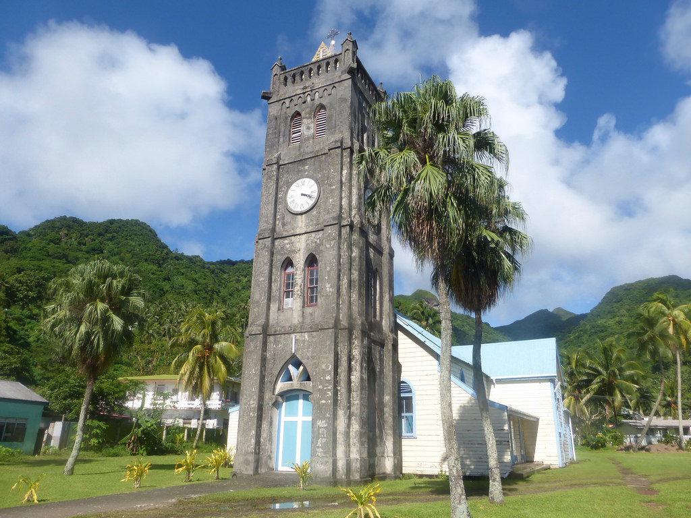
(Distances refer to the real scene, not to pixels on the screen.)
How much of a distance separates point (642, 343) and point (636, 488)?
30934 millimetres

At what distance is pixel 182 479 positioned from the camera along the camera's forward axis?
18188 millimetres

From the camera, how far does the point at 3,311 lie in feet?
149

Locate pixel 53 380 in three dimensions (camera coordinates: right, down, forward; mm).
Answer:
(-20625, 8608, 34656)

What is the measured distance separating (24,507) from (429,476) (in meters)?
14.3

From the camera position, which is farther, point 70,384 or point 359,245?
point 70,384

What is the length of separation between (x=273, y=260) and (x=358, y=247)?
399 cm

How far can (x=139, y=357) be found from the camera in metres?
56.2

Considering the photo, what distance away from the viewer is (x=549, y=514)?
441 inches

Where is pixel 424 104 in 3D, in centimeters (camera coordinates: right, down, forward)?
(220, -428, 1360)

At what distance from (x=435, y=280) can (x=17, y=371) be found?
40755 mm

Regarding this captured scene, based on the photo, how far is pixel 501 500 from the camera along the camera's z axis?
12.9 meters

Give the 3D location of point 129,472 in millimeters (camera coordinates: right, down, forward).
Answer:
(-7110, 7043, 16172)

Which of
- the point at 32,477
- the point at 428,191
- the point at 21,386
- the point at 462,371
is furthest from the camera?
the point at 21,386

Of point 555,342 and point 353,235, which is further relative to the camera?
point 555,342

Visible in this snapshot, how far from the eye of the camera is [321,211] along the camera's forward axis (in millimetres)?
21156

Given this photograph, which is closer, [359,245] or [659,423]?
[359,245]

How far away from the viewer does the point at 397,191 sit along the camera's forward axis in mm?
13711

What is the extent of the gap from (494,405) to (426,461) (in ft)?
12.4

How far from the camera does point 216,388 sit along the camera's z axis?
45.1 metres

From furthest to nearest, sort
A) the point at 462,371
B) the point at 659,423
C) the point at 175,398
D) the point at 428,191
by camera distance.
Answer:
the point at 659,423 > the point at 175,398 > the point at 462,371 > the point at 428,191

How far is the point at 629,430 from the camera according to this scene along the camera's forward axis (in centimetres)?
5931

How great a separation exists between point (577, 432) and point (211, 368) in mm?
46506
